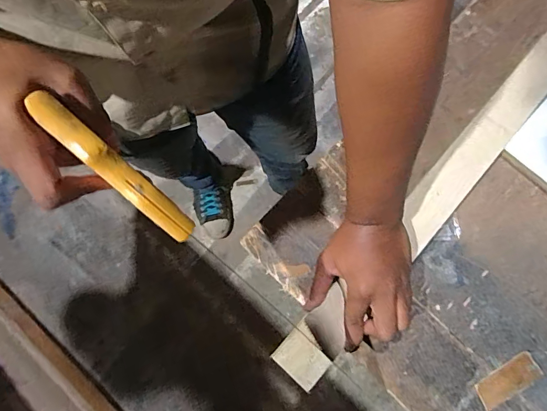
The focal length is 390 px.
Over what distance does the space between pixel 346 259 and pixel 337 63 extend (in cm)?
20.0

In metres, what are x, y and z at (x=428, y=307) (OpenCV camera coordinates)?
(0.176, 0.113, 0.447)

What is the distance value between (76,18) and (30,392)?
1.20m

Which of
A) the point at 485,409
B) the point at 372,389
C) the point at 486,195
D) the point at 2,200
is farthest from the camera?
the point at 2,200

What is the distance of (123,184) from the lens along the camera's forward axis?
0.920 ft

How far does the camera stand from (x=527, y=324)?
43.8 cm

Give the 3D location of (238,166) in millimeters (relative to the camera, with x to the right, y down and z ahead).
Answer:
(-117, -135, 1308)

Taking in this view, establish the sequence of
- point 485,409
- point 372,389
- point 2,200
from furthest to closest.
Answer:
point 2,200, point 372,389, point 485,409

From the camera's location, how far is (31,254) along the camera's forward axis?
1.24 m

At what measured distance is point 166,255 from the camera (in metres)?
1.21

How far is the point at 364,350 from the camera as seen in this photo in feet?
1.44

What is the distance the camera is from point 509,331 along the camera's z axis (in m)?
0.44

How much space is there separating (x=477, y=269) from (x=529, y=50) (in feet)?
1.00

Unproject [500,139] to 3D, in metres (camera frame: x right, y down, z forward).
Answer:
(0.281, -0.083, 0.467)

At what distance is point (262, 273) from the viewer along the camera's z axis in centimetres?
121.6

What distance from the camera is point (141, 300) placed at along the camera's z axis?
1211mm

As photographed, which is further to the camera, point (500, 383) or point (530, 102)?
point (530, 102)

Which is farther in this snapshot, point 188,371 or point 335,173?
point 188,371

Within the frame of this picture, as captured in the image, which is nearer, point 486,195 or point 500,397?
point 500,397

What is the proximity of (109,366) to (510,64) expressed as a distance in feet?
3.98

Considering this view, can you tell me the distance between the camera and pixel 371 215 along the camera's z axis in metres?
0.38

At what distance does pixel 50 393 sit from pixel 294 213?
1.05 m

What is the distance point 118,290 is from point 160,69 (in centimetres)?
97.3
